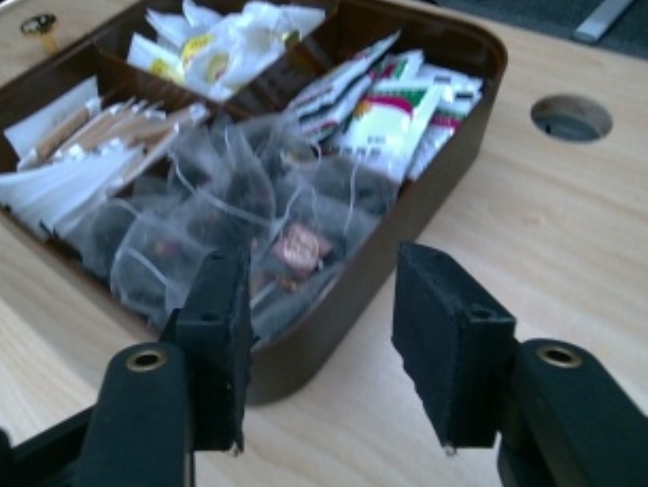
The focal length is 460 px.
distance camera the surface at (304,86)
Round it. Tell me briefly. Depth: 32 cm.
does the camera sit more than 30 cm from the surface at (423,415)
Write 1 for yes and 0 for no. 0
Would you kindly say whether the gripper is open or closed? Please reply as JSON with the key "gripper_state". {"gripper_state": "open"}
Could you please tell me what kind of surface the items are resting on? A light wooden tabletop
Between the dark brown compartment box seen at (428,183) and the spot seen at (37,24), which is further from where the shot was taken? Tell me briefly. The spot seen at (37,24) is farther.
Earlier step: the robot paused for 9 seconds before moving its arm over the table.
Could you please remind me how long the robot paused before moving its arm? The robot paused for 9 seconds.
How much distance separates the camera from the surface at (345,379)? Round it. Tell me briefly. 22 cm, roughly.
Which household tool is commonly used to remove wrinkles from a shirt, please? A clothes iron
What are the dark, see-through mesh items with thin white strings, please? They look like mesh sachets with strings, much like tea bags.
